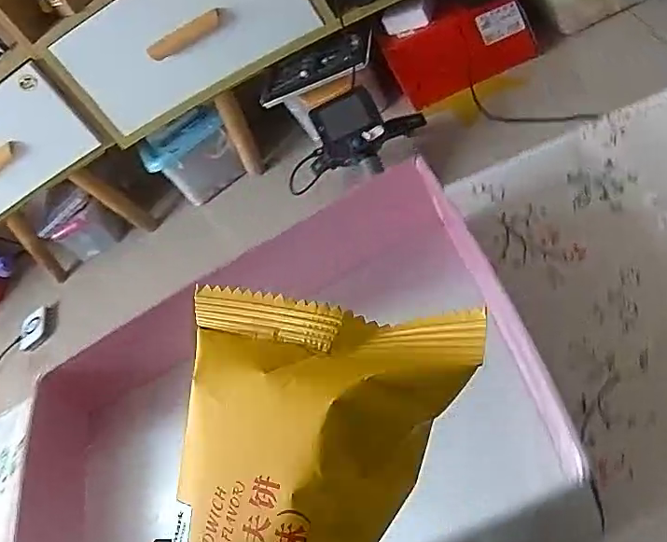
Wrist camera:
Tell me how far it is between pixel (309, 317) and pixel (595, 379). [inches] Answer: 7.5
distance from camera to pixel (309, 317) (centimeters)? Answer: 11.2
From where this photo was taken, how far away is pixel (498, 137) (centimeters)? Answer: 94.0
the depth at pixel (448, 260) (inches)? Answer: 13.5
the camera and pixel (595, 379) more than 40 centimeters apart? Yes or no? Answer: no
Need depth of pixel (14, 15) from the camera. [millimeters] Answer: 913
